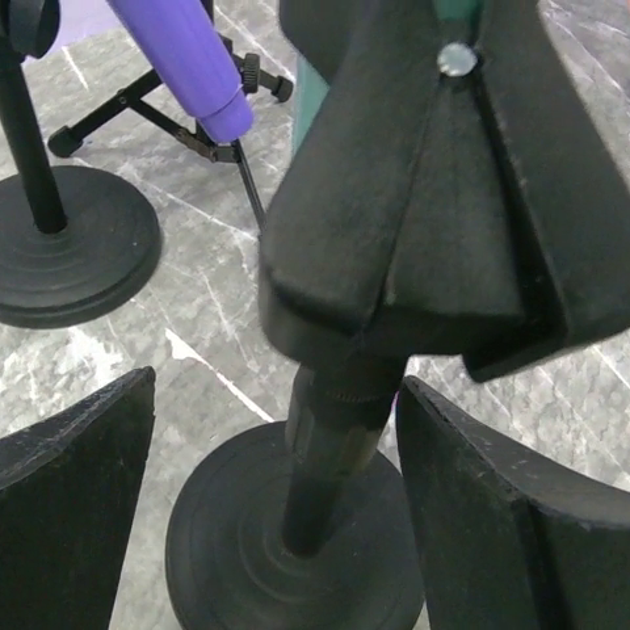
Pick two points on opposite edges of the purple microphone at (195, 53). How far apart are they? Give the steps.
Physical size ~ 3.0 cm
Edges: (160, 78), (218, 37)
Size in the image = sqrt((218 - 160)**2 + (78 - 37)**2) = 71 px
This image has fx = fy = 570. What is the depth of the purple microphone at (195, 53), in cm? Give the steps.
Depth = focal length * physical size / size in the image = 570 * 3.0 / 71 = 24.1 cm
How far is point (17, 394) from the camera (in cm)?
27.4
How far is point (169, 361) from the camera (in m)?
0.29
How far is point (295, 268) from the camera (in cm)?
5.2
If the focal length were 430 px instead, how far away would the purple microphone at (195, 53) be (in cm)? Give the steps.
Depth = focal length * physical size / size in the image = 430 * 3.0 / 71 = 18.2 cm
